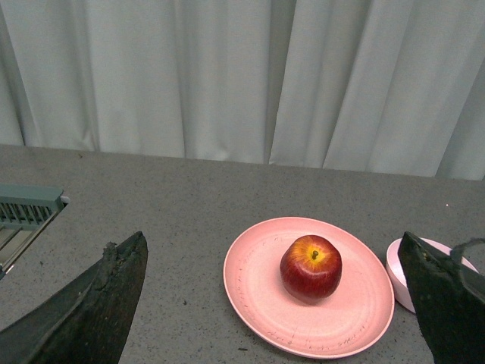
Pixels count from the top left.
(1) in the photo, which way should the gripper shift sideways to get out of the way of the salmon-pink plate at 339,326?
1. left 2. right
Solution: 1
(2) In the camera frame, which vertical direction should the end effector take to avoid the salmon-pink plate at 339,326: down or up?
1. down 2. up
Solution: 2
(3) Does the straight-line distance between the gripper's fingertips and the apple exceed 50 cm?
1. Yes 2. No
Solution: 2
